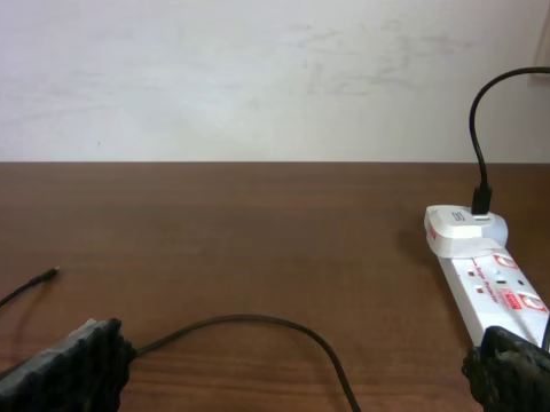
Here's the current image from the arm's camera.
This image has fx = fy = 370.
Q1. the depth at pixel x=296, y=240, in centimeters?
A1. About 43.0cm from the camera.

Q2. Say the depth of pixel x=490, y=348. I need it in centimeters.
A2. It's roughly 8.5cm from the lens.

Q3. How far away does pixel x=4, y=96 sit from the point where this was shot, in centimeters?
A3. Approximately 62.3cm.

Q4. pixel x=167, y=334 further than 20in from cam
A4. No.

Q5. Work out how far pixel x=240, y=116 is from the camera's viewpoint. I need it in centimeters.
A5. I'd say 60.4cm.

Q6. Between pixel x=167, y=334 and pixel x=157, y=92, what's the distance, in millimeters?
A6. Roughly 410mm in a straight line.

